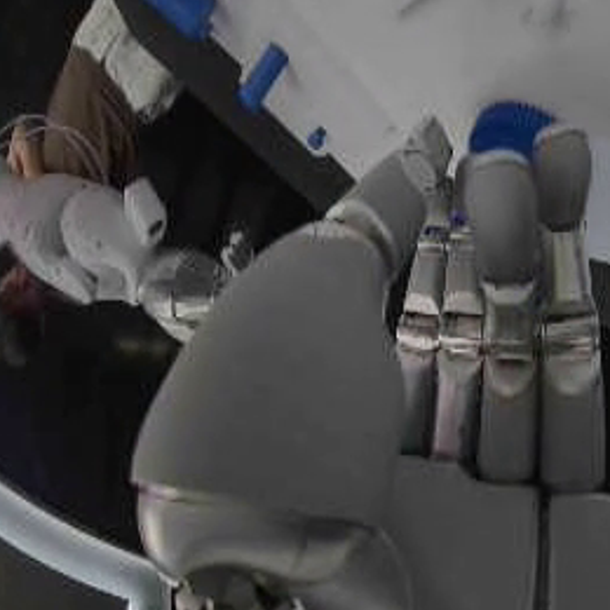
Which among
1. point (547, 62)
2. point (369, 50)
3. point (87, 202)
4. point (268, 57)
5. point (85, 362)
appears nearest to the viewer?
point (547, 62)

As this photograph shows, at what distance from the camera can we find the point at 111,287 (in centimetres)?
36.5

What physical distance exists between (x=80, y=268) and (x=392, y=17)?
1.240 ft

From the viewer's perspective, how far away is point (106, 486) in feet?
4.355

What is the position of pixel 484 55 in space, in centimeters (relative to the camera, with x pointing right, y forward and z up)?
(7.0, 9.7, 8.1)

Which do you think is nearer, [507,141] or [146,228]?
[507,141]

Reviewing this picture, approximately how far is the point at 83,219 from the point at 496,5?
15.38 inches

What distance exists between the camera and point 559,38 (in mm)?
66

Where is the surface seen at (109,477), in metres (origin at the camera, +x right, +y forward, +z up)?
(-0.947, 1.319, -0.655)

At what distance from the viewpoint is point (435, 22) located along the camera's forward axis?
10.2 centimetres

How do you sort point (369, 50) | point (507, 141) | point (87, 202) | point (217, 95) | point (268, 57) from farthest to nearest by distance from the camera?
point (217, 95)
point (87, 202)
point (268, 57)
point (369, 50)
point (507, 141)

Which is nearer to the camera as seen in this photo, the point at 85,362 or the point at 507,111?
the point at 507,111

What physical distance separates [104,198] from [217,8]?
217mm

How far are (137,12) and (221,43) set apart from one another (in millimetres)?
279

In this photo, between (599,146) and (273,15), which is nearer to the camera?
(599,146)

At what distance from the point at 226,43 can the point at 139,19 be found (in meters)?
0.313

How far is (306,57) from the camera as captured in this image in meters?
0.180

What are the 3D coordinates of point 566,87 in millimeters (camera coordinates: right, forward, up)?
(94, 79, 64)

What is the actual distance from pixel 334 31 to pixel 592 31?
0.136 metres

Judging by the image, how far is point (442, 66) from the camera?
12.1 cm

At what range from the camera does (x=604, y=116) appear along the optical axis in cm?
7.3

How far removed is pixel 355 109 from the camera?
0.205m

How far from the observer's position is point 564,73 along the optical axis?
0.075 m
